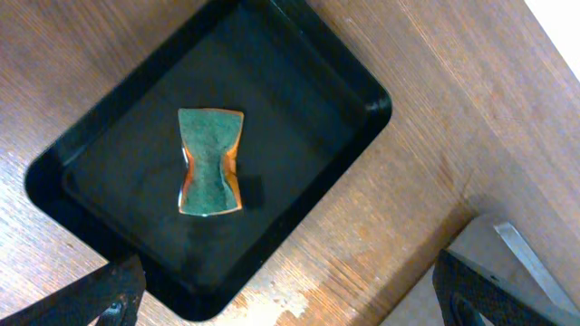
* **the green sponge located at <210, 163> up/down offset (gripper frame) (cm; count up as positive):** -3.9
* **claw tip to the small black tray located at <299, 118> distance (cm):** 22.3
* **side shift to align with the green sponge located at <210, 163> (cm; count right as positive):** -6.9
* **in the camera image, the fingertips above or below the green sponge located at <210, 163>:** below
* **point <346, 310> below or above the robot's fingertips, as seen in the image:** below
